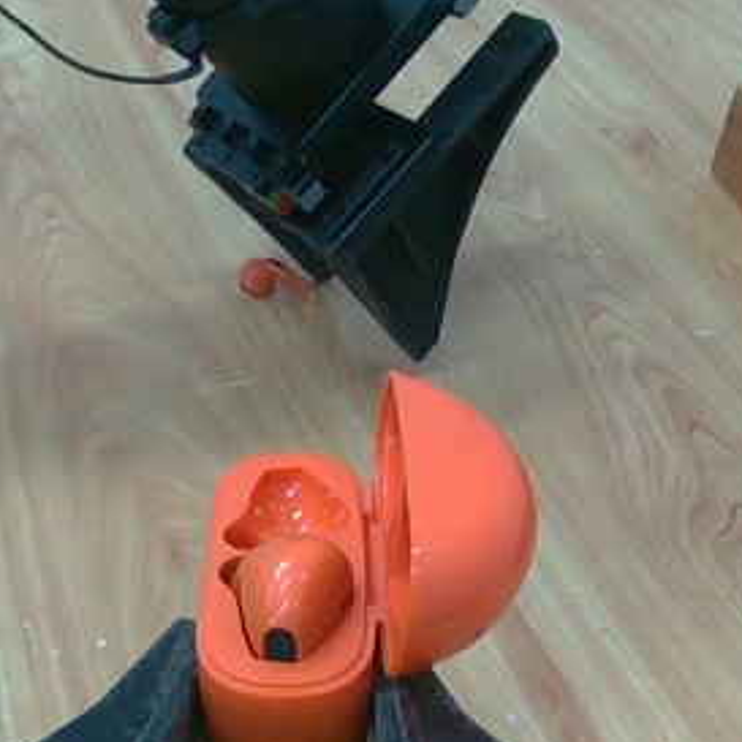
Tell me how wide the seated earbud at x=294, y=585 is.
1.4 cm.
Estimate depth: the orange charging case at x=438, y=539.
11.1 cm.
